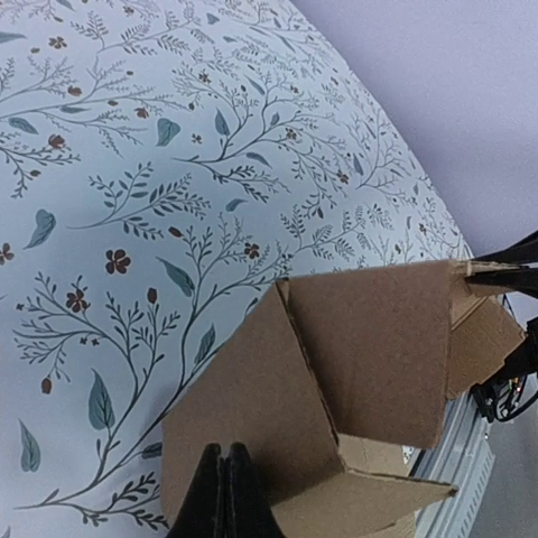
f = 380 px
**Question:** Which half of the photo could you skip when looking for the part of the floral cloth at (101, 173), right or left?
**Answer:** Right

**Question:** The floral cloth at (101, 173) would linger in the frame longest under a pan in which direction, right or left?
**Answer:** Left

